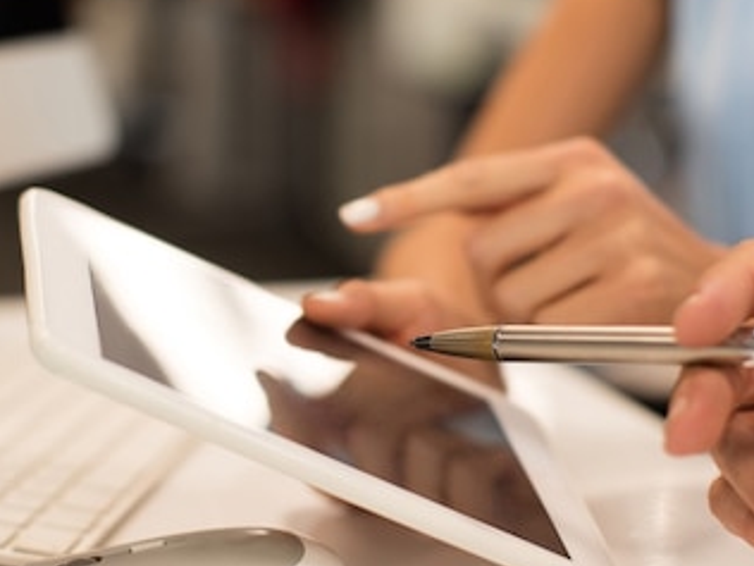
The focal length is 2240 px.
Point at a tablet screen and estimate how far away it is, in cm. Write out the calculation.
Position in the image: (311, 388)
Edge pixels: (91, 278), (564, 545)
Apparent size = √((564 − 91)² + (545 − 278)²) = 543 px
Actual size ≈ 18.7 cm
Depth = focal length × actual size / apparent size = 2240 × 18.7 / 543 = 77.1 cm
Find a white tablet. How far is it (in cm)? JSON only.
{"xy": [304, 395], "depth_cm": 77.2}
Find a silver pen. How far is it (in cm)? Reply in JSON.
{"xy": [616, 345], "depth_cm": 71.0}
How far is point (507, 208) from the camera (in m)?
0.92
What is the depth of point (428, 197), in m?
0.89
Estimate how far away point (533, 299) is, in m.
0.91
